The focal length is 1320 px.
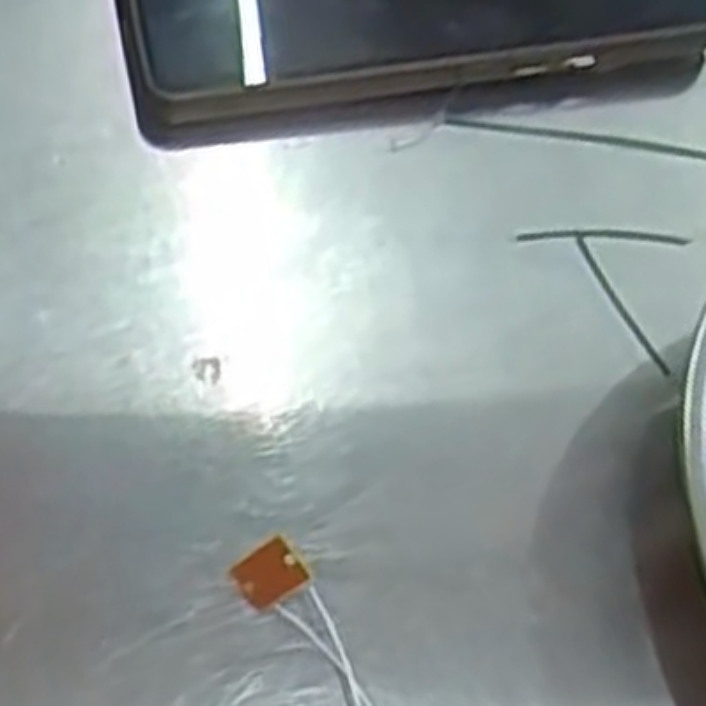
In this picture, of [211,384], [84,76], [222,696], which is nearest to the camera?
[222,696]

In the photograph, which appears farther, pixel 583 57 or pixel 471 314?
pixel 583 57

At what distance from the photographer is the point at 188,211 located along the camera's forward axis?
13.48 inches

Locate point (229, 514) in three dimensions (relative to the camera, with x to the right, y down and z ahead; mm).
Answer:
(-28, 37, 301)

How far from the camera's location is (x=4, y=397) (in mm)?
307

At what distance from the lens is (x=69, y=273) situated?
0.33 m

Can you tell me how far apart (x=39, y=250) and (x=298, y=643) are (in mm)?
119

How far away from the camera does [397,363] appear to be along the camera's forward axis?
324 mm

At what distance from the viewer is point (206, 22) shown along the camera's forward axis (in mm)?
356

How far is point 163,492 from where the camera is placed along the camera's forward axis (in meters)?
0.30

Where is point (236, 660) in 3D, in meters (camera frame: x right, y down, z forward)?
(-0.026, 0.067, 0.288)

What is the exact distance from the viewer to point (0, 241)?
32.9 centimetres

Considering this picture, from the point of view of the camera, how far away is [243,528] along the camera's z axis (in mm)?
299

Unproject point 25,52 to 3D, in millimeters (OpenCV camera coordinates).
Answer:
(-90, -83, 357)

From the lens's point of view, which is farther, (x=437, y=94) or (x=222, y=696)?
(x=437, y=94)

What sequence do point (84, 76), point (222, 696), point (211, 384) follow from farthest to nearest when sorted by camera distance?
point (84, 76) > point (211, 384) > point (222, 696)

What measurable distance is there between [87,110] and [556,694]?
0.626 ft

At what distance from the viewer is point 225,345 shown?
32.2 cm

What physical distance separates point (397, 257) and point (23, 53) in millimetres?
119

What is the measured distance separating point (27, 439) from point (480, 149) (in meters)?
0.14

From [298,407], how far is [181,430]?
0.03m

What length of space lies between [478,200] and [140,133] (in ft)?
0.30

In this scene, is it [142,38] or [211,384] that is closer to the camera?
[211,384]
